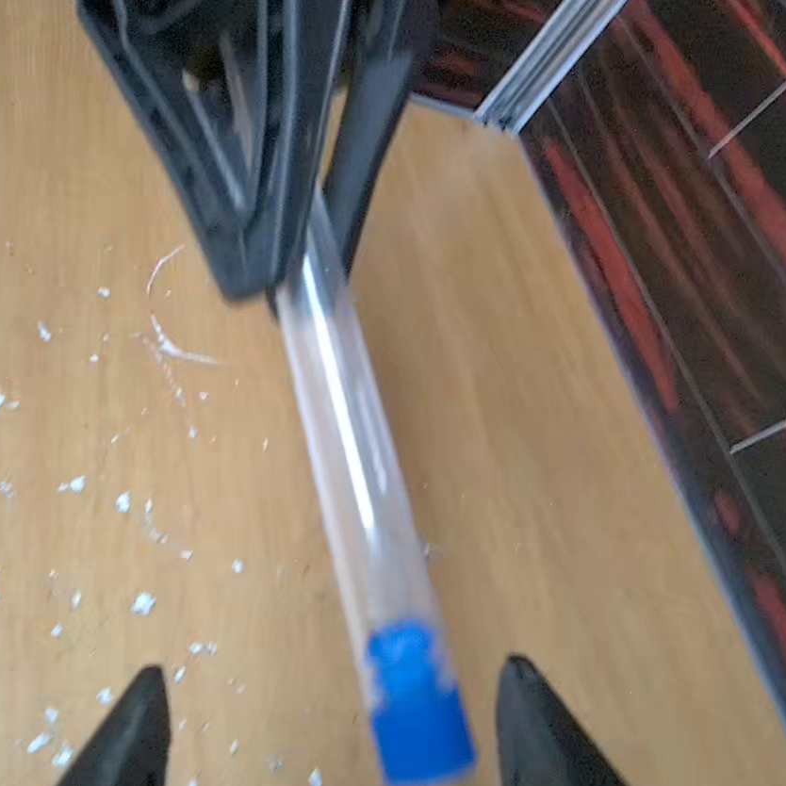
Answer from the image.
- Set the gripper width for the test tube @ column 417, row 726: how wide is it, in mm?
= 15
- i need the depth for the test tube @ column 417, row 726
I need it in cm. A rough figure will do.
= 10
